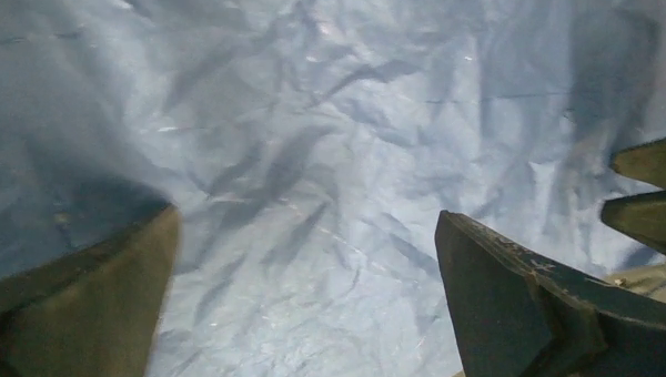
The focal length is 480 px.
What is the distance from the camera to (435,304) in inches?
8.65

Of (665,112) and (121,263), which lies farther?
(665,112)

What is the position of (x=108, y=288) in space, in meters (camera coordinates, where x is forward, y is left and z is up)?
(0.099, 0.047, -0.021)

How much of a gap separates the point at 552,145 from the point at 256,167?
152mm

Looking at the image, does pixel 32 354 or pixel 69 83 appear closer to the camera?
pixel 32 354

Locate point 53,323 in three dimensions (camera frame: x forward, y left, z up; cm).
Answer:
(7.9, 4.7, -2.3)

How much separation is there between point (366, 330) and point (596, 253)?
0.510 feet

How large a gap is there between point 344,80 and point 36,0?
0.306 feet

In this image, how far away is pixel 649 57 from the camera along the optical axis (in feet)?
0.816

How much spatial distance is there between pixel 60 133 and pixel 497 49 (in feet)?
0.536

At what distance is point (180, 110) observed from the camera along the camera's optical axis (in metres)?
0.136

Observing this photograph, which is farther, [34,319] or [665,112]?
[665,112]

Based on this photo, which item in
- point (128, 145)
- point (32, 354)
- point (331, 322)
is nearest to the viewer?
point (32, 354)

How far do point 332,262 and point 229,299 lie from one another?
42mm

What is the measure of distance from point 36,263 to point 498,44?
7.16 inches

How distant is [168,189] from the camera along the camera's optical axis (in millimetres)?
141

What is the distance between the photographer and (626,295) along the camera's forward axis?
8.6cm

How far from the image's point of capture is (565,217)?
0.834 ft

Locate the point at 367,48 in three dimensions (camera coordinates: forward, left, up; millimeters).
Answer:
(165, -12, 49)

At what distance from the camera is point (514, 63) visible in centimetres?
20.3

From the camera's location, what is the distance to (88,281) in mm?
90

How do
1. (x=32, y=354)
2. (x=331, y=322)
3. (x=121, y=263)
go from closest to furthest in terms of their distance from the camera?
(x=32, y=354)
(x=121, y=263)
(x=331, y=322)

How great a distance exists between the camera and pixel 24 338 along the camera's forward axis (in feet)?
0.233
